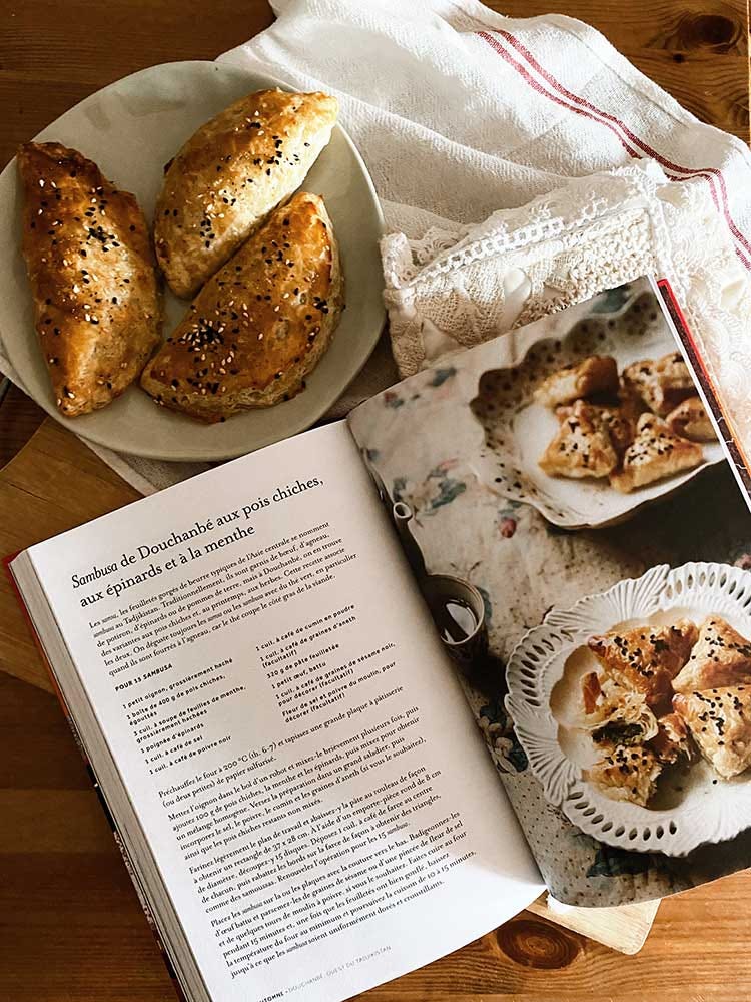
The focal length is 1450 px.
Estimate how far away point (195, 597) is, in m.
0.717
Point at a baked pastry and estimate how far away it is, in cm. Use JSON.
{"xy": [86, 277], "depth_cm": 72.9}
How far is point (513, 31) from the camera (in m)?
0.804
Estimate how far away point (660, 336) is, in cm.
70.4
